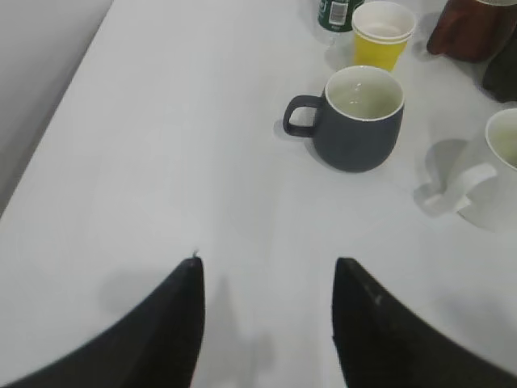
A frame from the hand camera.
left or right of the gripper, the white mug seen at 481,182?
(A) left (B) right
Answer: B
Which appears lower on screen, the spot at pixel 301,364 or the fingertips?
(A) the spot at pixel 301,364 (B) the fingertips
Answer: A
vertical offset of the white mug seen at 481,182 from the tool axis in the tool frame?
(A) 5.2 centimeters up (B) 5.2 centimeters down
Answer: B
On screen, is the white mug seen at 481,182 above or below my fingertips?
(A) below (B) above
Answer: B
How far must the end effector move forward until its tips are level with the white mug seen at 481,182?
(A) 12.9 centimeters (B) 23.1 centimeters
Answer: B
